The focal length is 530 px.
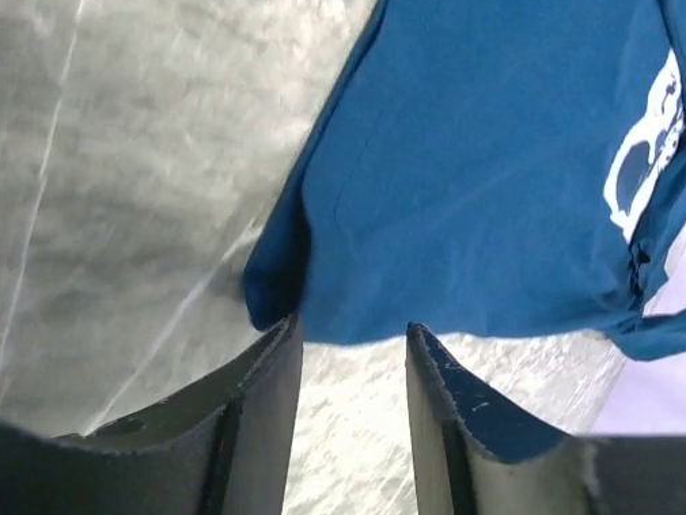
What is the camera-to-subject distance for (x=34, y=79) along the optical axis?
110 mm

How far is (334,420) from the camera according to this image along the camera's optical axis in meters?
0.241

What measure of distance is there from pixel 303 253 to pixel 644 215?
0.404m

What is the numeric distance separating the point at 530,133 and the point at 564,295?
0.155m

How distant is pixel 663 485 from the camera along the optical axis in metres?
0.030

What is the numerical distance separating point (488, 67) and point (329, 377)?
141 millimetres

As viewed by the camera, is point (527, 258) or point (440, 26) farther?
point (527, 258)

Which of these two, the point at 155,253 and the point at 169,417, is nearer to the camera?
the point at 169,417

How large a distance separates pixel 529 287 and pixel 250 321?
0.209m

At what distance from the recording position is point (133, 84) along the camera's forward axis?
12.3 centimetres

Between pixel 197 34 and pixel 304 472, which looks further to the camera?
pixel 304 472

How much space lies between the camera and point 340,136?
0.559 ft

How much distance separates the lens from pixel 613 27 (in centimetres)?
26.8

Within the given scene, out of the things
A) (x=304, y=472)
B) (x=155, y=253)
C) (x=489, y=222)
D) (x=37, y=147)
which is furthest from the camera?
(x=489, y=222)

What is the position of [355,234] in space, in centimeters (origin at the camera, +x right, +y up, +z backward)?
(0.5, 0.8, -19.5)

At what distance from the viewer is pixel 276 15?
5.54 inches

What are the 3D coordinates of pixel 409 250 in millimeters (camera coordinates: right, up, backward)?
(28, 3, -223)

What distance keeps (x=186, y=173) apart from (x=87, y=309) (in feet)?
0.139

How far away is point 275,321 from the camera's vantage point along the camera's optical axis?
0.182m

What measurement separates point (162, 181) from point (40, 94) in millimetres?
33

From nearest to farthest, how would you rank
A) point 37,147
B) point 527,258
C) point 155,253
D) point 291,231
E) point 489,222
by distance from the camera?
point 37,147 < point 155,253 < point 291,231 < point 489,222 < point 527,258

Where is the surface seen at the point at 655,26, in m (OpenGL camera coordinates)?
(0.192, 0.142, -0.316)

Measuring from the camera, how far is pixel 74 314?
0.135 metres
